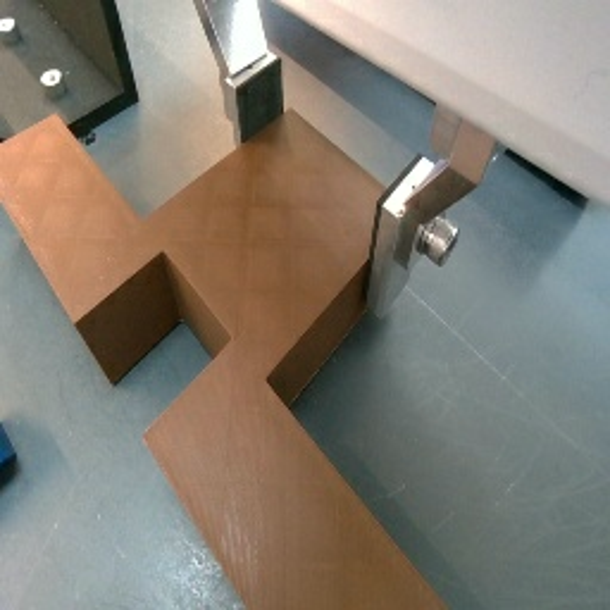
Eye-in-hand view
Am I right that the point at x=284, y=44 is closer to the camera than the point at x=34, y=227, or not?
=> No
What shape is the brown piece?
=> It is a flat-topped, zigzag-like shape with square corners and a notch cut into it.
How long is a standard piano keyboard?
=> A standard 88-key piano keyboard is about 1.2 metres long.
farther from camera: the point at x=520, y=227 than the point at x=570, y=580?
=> Yes
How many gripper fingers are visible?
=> Two fingers
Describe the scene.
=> A brown, angular piece lies on a scuffed grey-blue surface, with metal gripper fingers reaching in from the top. Part of a dark object with small silver knobs shows at the upper left, and a bit of something blue is at the left edge.
